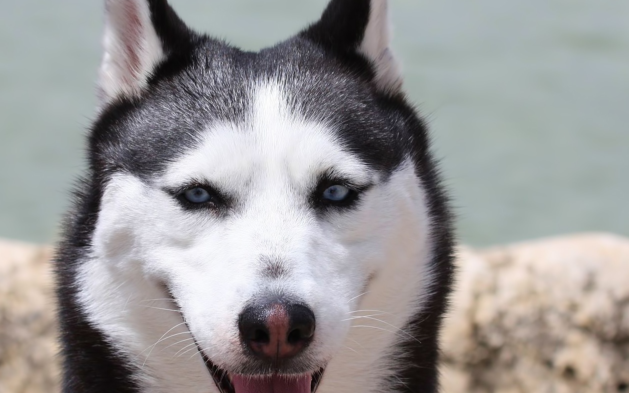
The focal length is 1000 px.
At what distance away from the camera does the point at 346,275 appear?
103 inches

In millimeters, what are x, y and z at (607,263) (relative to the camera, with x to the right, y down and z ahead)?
(1374, 315, 4780)

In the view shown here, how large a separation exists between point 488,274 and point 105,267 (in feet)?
8.14

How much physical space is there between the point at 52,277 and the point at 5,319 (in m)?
1.63

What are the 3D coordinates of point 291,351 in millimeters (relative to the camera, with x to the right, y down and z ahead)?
(-56, 377, 2434)

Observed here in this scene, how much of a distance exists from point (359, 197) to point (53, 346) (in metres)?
2.43

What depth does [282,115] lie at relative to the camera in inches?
108

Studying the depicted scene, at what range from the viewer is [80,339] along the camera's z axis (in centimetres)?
293

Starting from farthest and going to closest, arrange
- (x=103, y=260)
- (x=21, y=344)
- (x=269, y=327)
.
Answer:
(x=21, y=344) > (x=103, y=260) > (x=269, y=327)

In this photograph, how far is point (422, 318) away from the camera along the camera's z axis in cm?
302

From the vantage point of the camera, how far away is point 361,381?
9.70 feet

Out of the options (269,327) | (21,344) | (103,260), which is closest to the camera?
(269,327)

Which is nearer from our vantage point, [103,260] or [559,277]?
[103,260]

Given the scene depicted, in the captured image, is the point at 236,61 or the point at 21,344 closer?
the point at 236,61

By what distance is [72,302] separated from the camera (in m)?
2.94

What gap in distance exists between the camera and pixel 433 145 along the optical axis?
131 inches

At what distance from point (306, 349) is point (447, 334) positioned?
95.5 inches

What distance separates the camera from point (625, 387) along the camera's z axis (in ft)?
15.2

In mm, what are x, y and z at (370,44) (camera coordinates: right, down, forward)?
(172, -474, 3150)

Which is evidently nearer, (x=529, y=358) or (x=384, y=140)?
(x=384, y=140)

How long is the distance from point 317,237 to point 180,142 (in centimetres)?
50

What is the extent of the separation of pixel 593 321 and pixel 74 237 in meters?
2.67

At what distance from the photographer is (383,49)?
3170 millimetres
